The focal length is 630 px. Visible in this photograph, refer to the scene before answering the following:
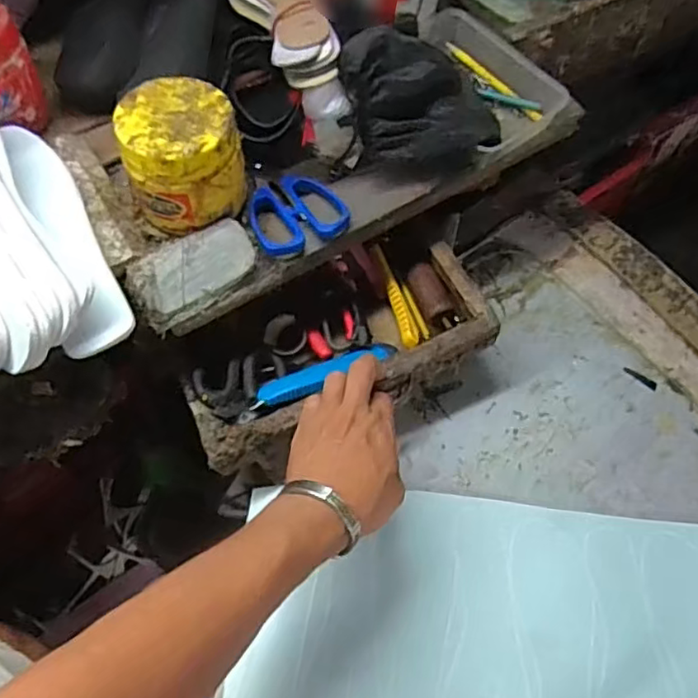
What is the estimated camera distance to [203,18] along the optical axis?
1.946ft

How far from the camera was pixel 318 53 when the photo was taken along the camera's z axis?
0.50m

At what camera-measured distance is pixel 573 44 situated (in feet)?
2.40

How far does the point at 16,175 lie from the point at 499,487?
50.6cm

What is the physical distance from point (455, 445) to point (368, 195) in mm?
260

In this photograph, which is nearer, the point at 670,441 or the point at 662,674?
the point at 662,674

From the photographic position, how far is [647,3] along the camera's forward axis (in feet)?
2.43

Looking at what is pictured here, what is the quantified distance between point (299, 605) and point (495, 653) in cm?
17.4

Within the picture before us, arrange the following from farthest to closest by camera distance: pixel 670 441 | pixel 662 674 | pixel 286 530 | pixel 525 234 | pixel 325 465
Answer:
pixel 525 234 > pixel 670 441 > pixel 662 674 > pixel 325 465 > pixel 286 530

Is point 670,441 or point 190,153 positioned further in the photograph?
point 670,441

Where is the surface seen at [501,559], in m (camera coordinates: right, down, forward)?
(0.139, 0.193, 0.575)

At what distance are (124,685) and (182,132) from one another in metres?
0.38

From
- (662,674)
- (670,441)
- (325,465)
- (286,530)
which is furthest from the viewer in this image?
(670,441)

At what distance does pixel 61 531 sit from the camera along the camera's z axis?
92.9cm

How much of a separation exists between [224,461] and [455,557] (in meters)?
0.23

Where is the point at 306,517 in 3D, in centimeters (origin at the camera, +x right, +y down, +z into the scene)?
(-2.8, 11.3, 42.2)

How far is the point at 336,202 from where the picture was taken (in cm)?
55.5

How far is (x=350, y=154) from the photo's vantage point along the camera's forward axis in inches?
22.43

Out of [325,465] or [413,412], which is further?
[413,412]

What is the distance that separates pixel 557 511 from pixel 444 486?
0.352 feet

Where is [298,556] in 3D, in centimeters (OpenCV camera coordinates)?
(-3.3, 13.5, 40.9)

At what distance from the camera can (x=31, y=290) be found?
0.44 m

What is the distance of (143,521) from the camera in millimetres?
975
